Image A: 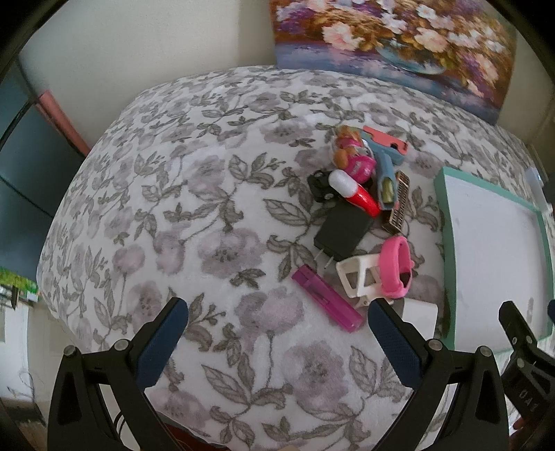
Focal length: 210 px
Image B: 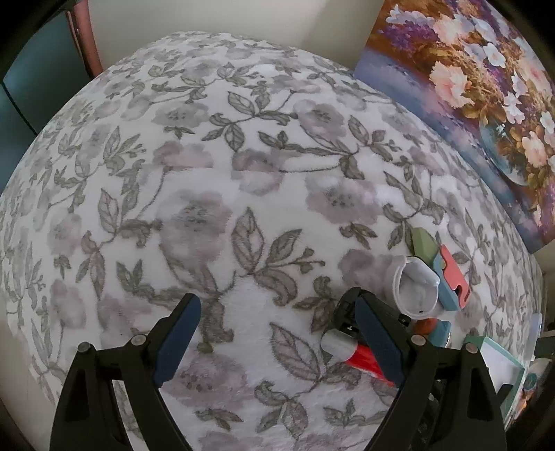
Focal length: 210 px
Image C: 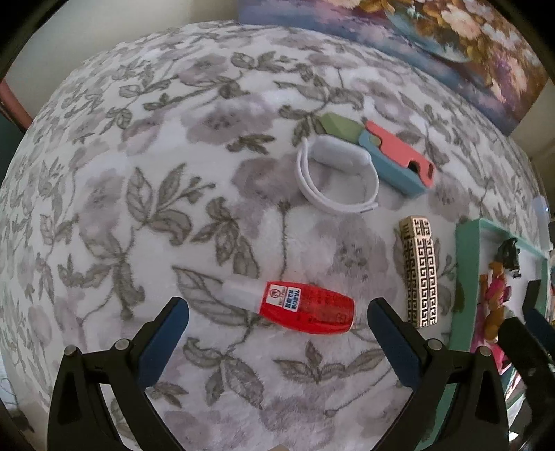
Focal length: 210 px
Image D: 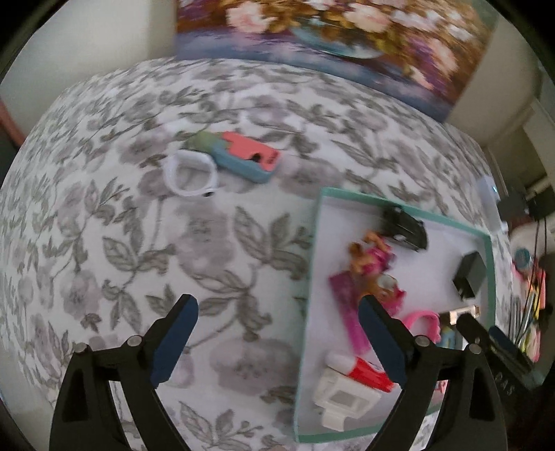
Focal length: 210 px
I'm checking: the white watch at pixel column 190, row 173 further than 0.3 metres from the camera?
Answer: No
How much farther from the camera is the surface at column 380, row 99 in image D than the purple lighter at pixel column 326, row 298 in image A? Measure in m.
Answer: 0.109
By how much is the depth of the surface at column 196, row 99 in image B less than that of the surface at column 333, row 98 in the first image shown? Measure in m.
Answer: 0.099
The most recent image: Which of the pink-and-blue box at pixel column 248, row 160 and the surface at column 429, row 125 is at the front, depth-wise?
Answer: pink-and-blue box at pixel column 248, row 160
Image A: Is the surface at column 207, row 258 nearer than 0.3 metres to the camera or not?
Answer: Yes
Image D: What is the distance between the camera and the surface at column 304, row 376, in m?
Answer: 0.159
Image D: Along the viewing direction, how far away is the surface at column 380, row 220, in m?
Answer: 0.210
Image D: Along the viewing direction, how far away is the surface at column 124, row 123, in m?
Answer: 0.227
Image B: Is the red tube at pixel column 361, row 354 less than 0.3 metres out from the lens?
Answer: Yes
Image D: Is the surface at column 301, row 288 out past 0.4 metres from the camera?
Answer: No
